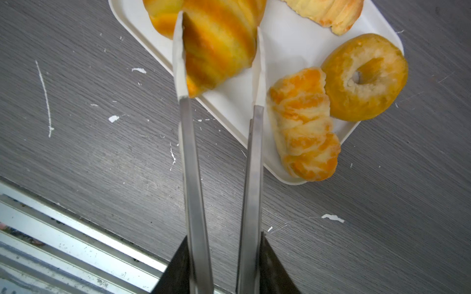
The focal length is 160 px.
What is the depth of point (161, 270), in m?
0.210
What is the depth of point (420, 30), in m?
0.219
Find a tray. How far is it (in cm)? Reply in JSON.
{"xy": [300, 43], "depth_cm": 20.1}
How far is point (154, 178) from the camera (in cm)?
20.2
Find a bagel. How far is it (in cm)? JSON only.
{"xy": [368, 55], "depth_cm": 17.9}
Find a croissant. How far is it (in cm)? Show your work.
Location: (298, 104)
Opposite edges: (292, 74), (314, 180)
Size in the image = √((314 − 292)² + (180 − 74)²) = 108 px
Actual size ≈ 10.5 cm
Distance = focal length × actual size ÷ size in the image = 160 × 10.5 ÷ 108 = 15.6 cm
